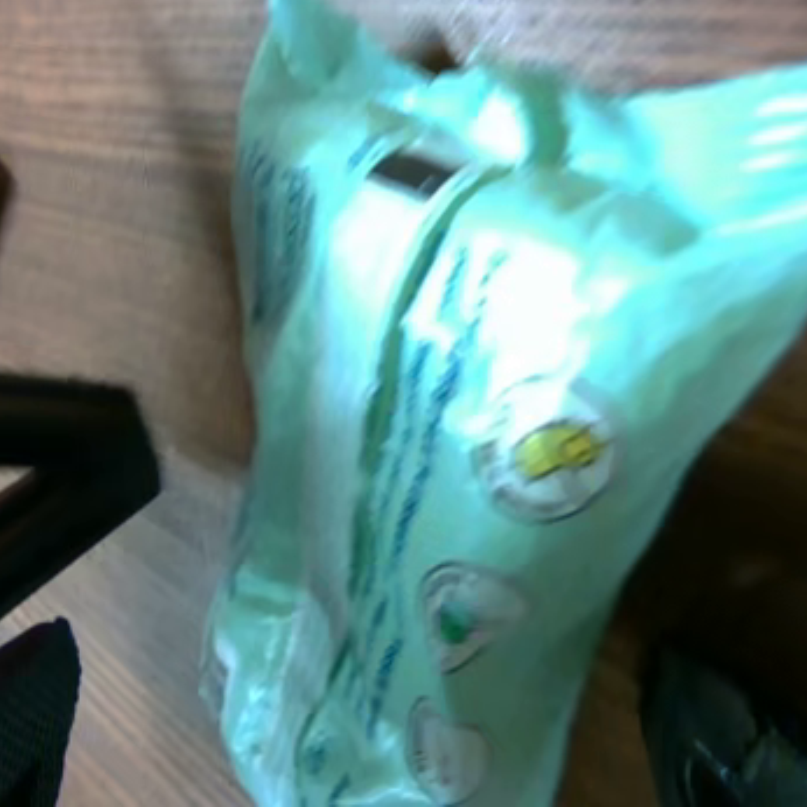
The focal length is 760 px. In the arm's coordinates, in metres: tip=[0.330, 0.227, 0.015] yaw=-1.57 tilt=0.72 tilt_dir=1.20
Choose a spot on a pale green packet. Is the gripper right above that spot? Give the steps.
Pale green packet: at (544, 257)
Spot straight below the gripper: (357, 662)
Offset right in the image ≈ 0.023 m
Offset up in the image ≈ 0.050 m
Image right, in the arm's axes = (cos(yaw), sin(yaw)) = (cos(-1.57), sin(-1.57)) = (0.001, -1.000)
Image up, in the arm's axes = (-sin(yaw), cos(yaw)) = (1.000, 0.001)
Move = offset right × image right + offset up × image up = 0.023 × (0.001, -1.000) + 0.050 × (1.000, 0.001) = (0.050, -0.023) m
New position = tip + move = (0.330, 0.227) + (0.050, -0.023) = (0.380, 0.204) m
Distance to move = √(0.050² + (-0.023)²) = 0.055 m
Lined up (within 0.02 m)? 0.055 ≥ 0.02, so no
